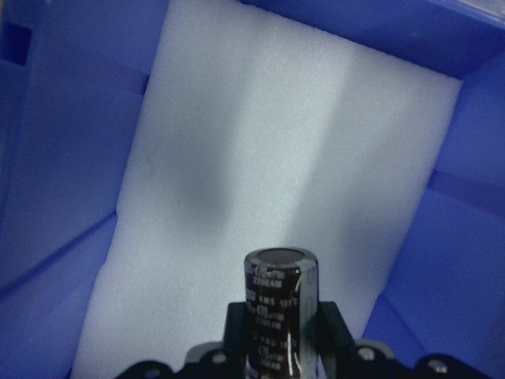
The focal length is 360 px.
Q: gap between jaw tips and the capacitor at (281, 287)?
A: Approximately 3.7 centimeters.
